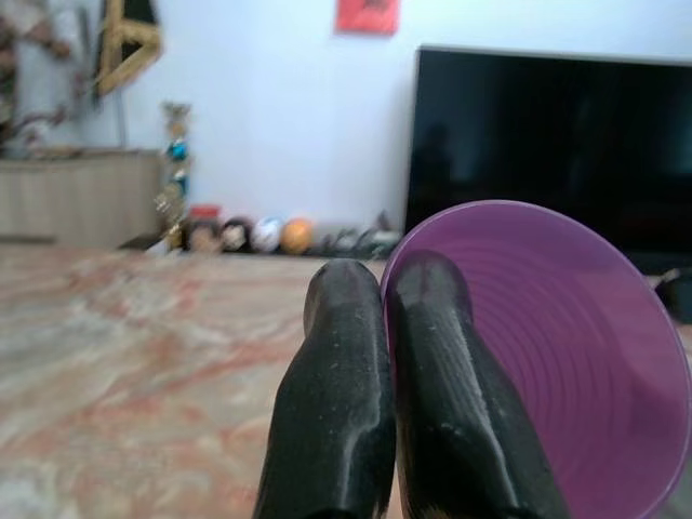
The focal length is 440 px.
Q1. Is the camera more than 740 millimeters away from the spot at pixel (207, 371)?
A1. nope

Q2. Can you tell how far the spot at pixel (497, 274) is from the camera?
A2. 12.5 centimeters.

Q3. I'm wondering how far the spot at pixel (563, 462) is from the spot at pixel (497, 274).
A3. 5.0 centimeters or so.

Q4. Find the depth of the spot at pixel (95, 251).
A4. Depth: 81.6 centimeters.

